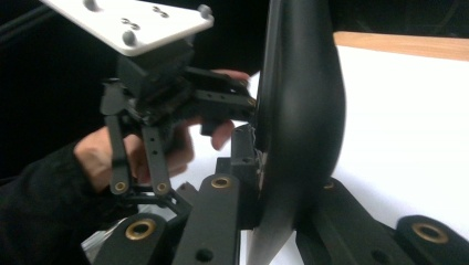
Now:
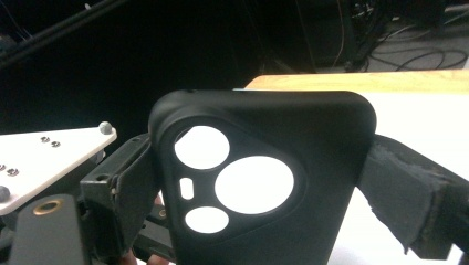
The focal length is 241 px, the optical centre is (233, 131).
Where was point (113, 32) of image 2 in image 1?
out of view
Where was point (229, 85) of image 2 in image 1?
hidden
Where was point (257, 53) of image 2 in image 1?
[339, 10]
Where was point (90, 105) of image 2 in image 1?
hidden
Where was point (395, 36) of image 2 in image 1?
out of view
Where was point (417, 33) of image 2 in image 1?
out of view
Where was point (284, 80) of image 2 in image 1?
[367, 38]
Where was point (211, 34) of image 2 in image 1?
out of view
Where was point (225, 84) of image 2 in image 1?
hidden
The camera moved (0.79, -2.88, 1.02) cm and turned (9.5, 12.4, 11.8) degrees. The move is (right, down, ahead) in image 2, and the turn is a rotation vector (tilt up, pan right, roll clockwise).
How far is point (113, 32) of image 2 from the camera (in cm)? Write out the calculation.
In image 1: out of view, so can't triangulate
Estimated depth: about 93.0 cm
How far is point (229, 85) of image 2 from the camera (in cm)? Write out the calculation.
In image 1: hidden, so can't triangulate
Estimated depth: about 147.3 cm
